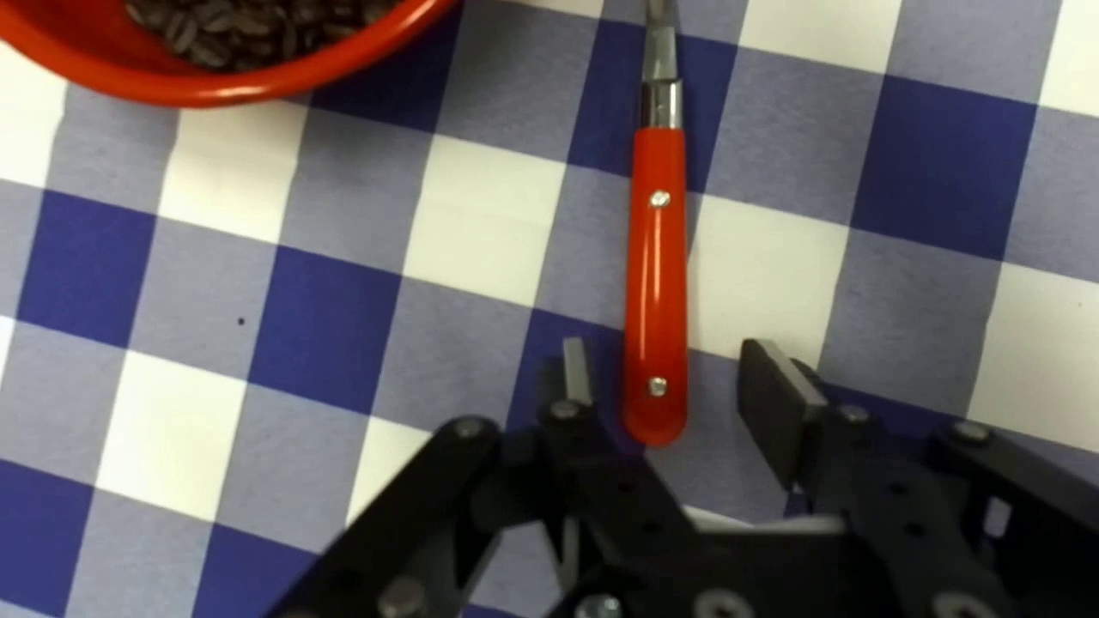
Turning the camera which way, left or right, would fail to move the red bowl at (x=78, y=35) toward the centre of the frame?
right

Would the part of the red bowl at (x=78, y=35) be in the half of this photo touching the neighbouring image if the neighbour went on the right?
no

